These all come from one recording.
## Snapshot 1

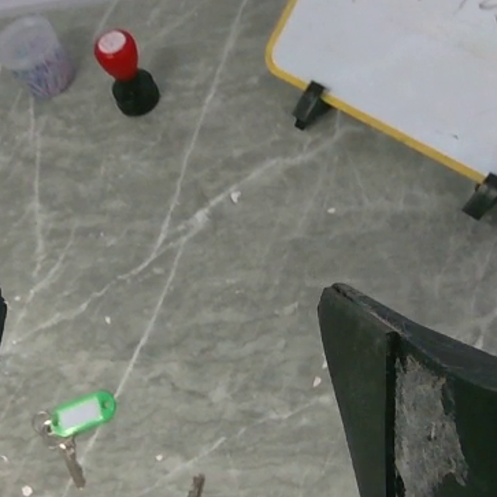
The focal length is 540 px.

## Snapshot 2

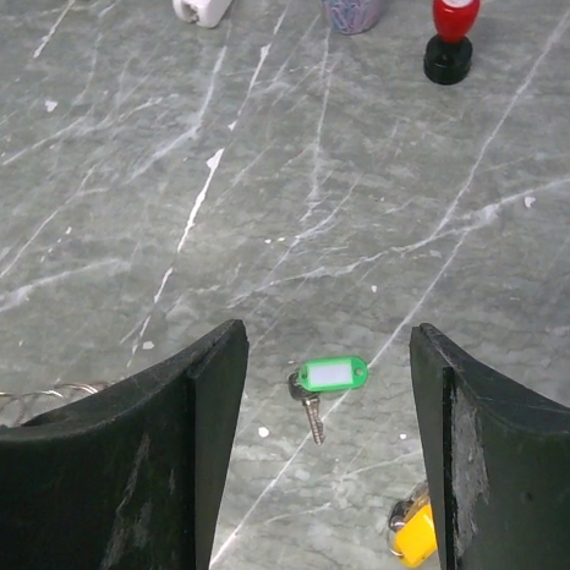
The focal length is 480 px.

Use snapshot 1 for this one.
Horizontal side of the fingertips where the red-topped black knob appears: left
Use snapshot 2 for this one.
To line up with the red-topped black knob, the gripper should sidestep right.
